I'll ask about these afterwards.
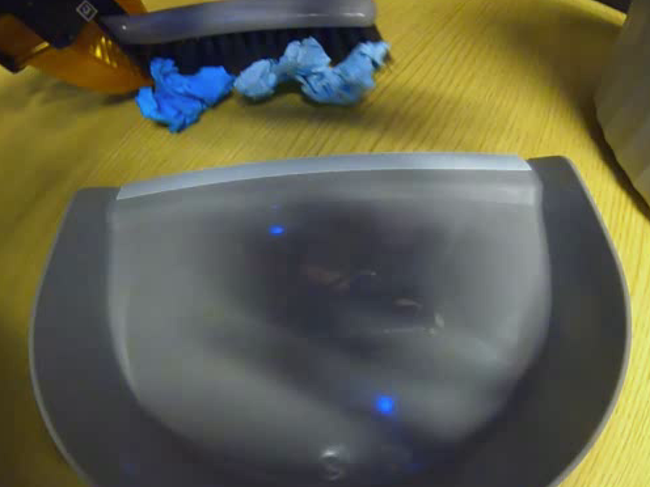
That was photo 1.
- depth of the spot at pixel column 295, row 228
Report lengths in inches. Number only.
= 6.4
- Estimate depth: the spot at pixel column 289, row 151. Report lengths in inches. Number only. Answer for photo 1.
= 7.5
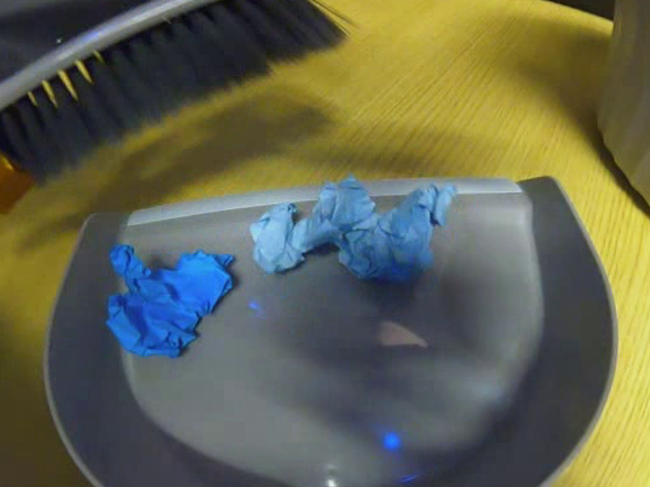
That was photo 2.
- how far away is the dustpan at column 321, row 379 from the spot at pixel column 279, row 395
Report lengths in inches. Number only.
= 0.7
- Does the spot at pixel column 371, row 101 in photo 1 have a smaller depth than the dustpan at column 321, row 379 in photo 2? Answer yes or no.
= no
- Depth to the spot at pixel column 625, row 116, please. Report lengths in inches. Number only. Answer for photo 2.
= 6.2
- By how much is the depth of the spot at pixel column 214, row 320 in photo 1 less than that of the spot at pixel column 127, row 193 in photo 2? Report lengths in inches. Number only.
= 3.7
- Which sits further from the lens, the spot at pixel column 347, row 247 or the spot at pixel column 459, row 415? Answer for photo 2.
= spot at pixel column 347, row 247
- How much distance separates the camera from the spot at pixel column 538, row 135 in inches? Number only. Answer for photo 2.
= 8.2
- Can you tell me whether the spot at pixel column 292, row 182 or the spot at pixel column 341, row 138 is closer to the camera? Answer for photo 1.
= spot at pixel column 292, row 182
